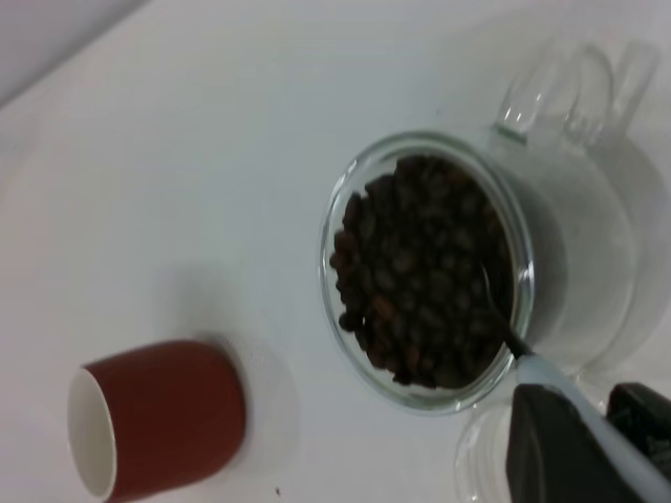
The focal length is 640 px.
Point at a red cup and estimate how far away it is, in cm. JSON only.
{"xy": [157, 411], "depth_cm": 36.9}
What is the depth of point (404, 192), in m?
0.206
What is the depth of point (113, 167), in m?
0.531
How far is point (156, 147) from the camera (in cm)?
47.5
